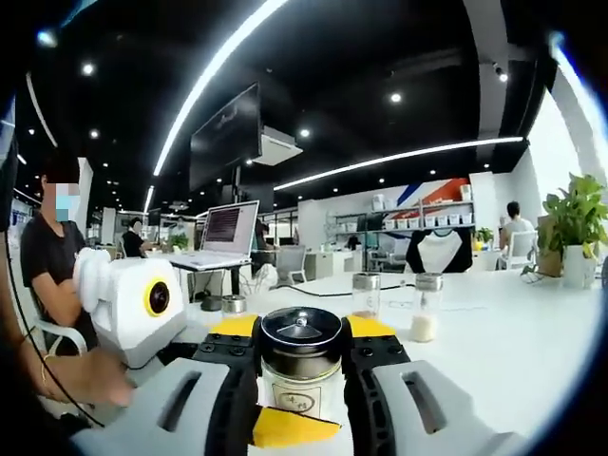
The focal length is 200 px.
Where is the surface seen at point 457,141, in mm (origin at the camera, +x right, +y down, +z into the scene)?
(3158, -1753, 2864)

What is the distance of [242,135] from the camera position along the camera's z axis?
0.70 meters

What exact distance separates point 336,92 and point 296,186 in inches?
136.97

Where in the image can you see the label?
(296, 403)

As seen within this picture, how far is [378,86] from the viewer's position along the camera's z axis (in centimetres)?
208.3

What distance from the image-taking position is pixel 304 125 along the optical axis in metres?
3.19

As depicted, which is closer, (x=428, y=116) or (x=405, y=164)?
(x=428, y=116)

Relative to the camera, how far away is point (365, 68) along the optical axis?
180.2cm

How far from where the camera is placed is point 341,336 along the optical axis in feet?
0.30

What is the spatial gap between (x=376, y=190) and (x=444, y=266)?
5.04 m

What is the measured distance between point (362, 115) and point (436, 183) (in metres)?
2.94

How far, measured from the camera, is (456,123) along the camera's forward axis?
2.35 metres

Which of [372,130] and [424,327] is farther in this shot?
[372,130]

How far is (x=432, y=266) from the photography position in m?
1.00

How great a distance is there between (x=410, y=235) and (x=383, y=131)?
2.63m

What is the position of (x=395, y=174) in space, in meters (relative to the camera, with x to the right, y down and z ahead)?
(2.575, -1.457, 4.930)

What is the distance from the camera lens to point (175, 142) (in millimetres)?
3176

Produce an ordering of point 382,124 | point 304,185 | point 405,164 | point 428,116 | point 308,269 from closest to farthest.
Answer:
point 428,116 < point 382,124 < point 308,269 < point 405,164 < point 304,185
